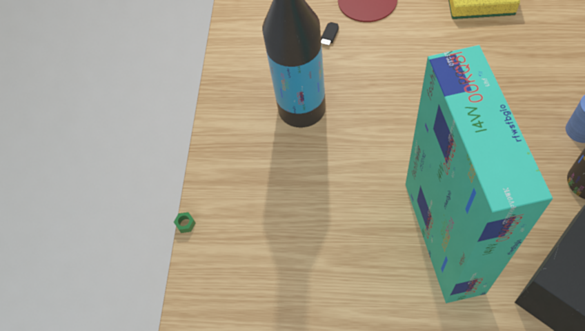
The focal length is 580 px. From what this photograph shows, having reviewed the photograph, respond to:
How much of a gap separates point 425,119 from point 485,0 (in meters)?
0.41

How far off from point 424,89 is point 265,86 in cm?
37.4

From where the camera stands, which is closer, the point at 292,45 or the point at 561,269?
the point at 561,269

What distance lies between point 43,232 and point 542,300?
1.48 meters

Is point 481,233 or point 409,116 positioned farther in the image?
point 409,116

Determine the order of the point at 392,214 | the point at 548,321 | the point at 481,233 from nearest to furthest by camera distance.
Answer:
the point at 481,233
the point at 548,321
the point at 392,214

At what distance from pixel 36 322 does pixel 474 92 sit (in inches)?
57.33

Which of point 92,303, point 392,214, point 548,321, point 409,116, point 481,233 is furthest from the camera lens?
point 92,303

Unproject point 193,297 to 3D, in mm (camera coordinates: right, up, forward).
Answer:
(-134, -178, 783)

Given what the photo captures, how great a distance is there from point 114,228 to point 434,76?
135.4 cm

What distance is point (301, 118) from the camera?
875mm

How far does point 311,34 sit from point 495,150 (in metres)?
0.30

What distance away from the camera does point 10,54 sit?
2.10 m

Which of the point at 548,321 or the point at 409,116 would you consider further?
the point at 409,116

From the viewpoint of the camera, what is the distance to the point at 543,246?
30.45 inches

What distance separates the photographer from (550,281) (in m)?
0.66

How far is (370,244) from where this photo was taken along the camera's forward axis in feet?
2.61

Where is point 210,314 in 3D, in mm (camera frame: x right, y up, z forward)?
(-108, -198, 770)

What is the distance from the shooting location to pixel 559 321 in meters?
0.69

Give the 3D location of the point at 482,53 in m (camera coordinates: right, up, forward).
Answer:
(0.190, 0.112, 0.579)

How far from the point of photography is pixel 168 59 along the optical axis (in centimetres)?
201.6

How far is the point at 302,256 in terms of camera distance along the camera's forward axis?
79.7cm

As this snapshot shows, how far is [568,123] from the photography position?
2.774ft
